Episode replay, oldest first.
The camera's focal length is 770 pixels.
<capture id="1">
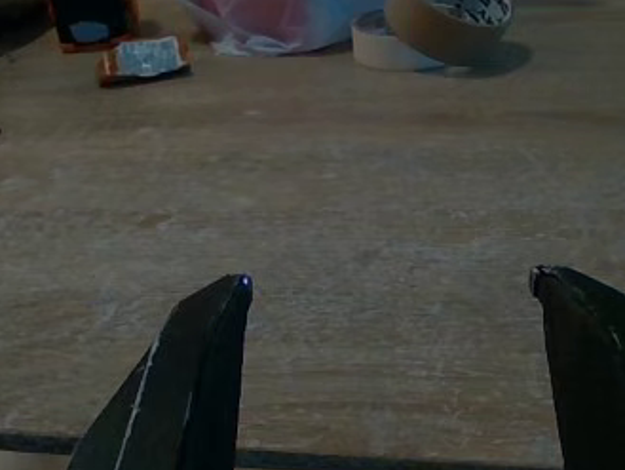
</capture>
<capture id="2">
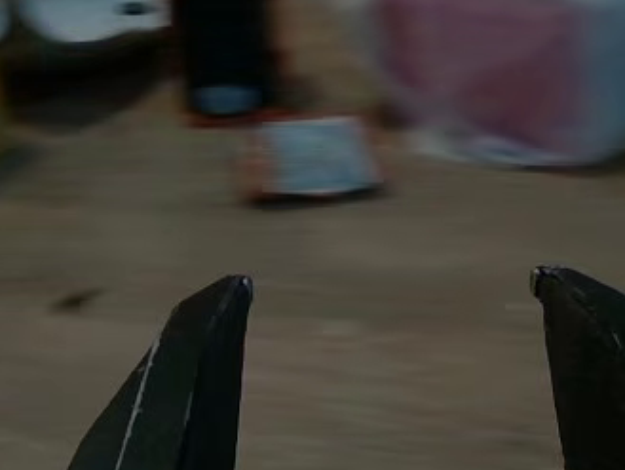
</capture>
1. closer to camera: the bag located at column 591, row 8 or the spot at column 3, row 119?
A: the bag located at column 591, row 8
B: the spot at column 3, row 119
A: the bag located at column 591, row 8
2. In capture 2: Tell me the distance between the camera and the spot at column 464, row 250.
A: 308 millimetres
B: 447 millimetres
A: 308 millimetres
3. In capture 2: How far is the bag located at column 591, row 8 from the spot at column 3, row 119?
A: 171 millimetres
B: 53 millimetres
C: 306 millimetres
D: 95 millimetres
C: 306 millimetres
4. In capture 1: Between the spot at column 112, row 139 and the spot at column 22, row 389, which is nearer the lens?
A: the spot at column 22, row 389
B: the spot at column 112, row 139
A: the spot at column 22, row 389
